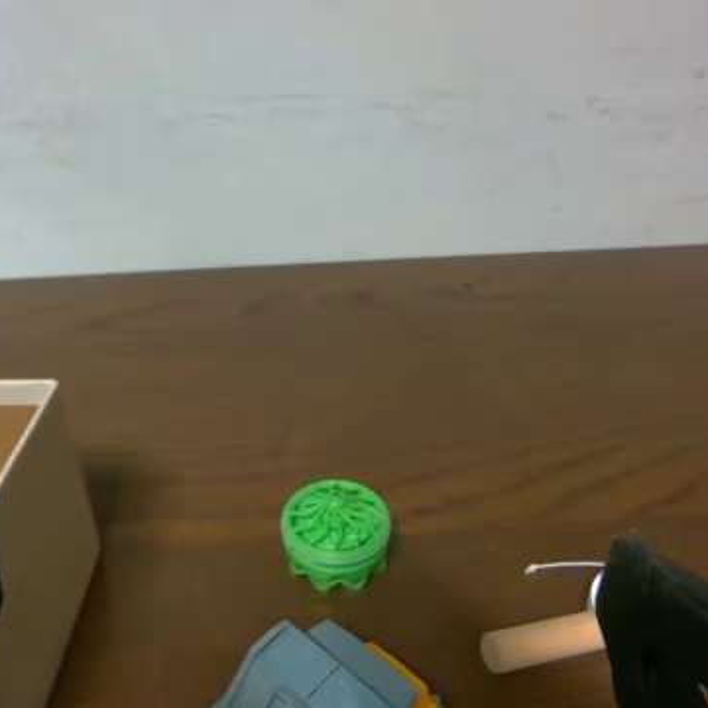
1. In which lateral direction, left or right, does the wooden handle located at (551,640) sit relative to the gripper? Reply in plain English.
For alignment with the wooden handle located at (551,640), the direction of travel is right.
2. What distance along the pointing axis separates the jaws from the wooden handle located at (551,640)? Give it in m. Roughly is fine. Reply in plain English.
The forward distance from the fingertips along the gripper's pointing direction to the wooden handle located at (551,640) is 0.11 m.
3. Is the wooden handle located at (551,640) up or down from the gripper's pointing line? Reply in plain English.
For pointing at the wooden handle located at (551,640), the required vertical shift in the gripper's own frame is down.
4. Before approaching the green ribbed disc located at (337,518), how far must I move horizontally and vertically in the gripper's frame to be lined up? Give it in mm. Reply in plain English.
The in-plane displacement from the gripper axis to the green ribbed disc located at (337,518) amounts to 21 mm right and 123 mm down.
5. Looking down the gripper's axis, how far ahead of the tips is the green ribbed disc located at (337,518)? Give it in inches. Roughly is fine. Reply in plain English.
Counting only the direction the gripper points, the green ribbed disc located at (337,518) is ahead of the jaw tips by 7 in.
